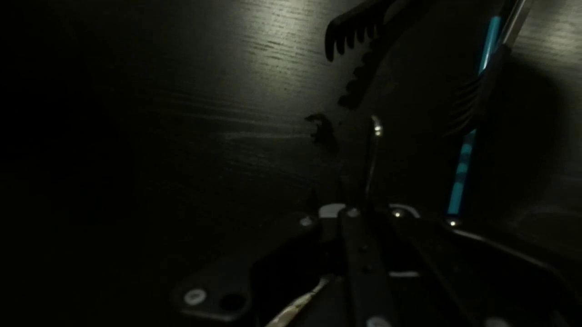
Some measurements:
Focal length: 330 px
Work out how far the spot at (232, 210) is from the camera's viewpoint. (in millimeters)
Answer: 276 mm
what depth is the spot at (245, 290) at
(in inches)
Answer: 3.5 in
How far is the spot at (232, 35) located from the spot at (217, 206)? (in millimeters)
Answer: 154 mm
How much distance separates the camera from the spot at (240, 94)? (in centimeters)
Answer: 29.1 cm
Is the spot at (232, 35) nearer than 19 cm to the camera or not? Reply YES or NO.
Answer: NO
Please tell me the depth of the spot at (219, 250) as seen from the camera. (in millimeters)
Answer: 272 mm
